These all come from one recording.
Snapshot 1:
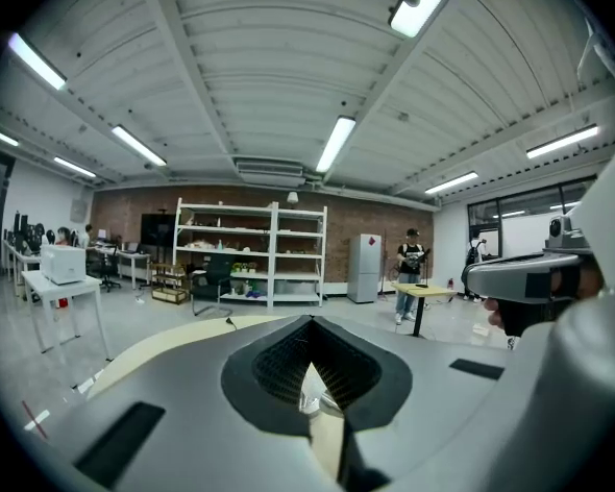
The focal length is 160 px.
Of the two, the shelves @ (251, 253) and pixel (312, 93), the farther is the shelves @ (251, 253).
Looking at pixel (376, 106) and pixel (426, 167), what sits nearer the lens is pixel (376, 106).
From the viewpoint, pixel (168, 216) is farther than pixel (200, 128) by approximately 0.91 m.
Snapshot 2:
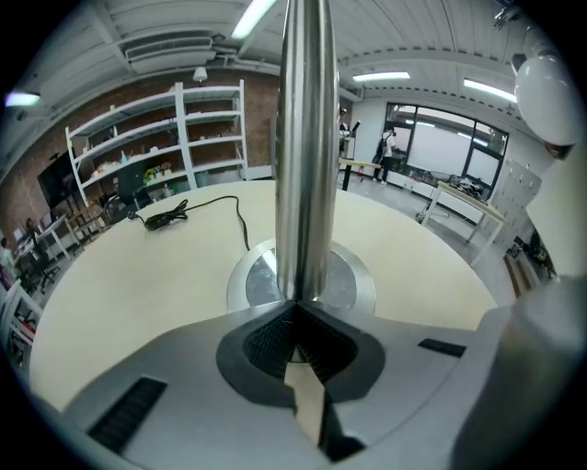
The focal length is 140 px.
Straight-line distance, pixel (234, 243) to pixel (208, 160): 2.99 m.
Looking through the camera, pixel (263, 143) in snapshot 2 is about 2.73 m away.
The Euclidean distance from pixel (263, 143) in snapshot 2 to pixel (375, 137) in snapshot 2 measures 3.50 m.
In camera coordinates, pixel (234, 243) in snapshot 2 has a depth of 0.21 m.
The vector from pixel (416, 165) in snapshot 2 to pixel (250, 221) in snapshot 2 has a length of 4.83 m.
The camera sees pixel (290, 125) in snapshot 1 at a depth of 1.82 m.
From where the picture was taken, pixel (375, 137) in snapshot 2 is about 3.43 m away.
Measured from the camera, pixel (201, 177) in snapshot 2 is 2.07 m away.
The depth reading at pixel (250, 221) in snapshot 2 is 0.27 m.
